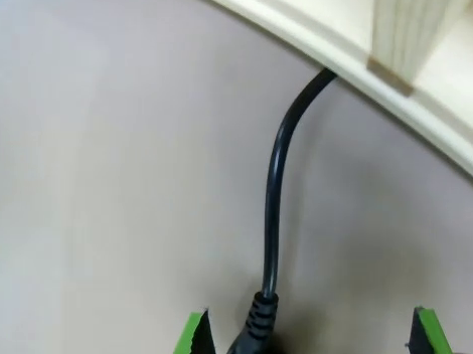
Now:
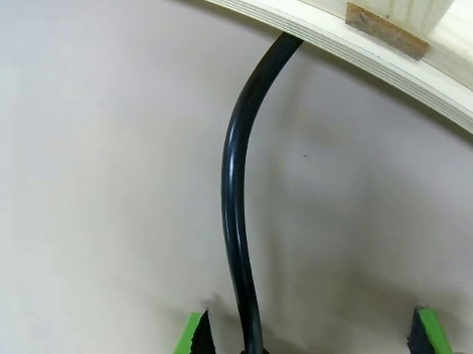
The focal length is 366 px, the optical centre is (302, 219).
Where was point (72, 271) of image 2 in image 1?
[120, 224]
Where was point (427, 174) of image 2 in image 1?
[414, 183]
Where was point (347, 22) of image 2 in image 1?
[366, 68]
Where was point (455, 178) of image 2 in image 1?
[435, 189]
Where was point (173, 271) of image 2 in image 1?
[209, 232]
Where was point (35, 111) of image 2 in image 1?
[110, 89]
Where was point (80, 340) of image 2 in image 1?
[112, 284]
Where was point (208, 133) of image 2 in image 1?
[255, 130]
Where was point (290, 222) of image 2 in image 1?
[307, 206]
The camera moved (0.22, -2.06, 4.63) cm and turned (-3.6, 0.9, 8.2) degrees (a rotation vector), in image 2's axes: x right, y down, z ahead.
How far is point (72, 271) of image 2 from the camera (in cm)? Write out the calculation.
Same point in image 1: (120, 224)
Lens distortion: too large to triangulate
Depth ≈ 16.4 cm
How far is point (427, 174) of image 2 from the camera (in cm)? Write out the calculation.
Same point in image 1: (414, 183)
Lens distortion: too large to triangulate
Depth ≈ 13.7 cm
